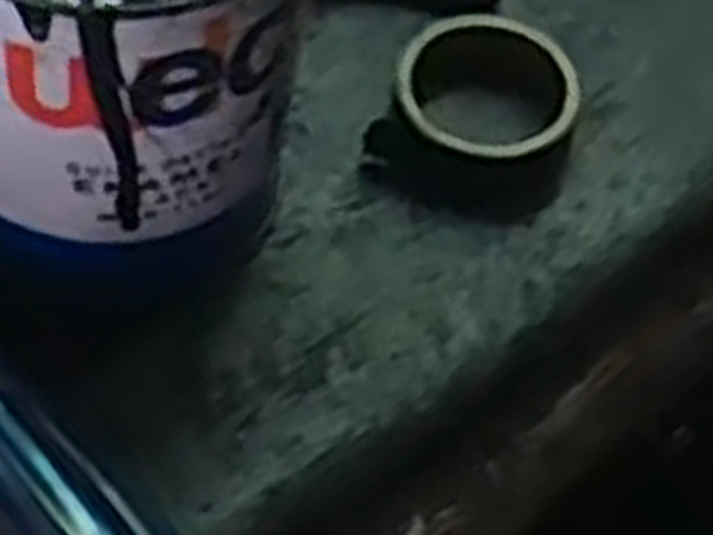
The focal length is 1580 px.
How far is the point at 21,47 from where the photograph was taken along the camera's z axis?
0.278m

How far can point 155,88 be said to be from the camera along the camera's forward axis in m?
0.288

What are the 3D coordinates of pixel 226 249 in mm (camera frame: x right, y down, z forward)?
(-30, -4, 368)

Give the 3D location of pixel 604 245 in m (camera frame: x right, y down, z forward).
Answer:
(0.058, -0.005, 0.381)

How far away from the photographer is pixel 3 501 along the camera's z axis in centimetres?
30.5

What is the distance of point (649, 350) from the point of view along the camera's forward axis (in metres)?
0.406

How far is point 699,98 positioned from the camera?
1.335ft

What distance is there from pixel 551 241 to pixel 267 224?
0.220 ft

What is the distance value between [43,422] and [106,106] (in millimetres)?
66

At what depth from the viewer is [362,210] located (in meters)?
0.379

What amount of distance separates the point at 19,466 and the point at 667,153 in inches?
7.13

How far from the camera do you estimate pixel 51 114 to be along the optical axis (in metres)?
0.293

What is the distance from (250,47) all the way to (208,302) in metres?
0.085

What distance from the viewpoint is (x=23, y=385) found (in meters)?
0.322

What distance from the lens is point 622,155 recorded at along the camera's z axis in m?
0.393

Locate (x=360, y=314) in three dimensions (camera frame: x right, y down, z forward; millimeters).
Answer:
(1, 11, 361)

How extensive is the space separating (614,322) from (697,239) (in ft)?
0.102

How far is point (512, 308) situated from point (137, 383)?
0.088 m
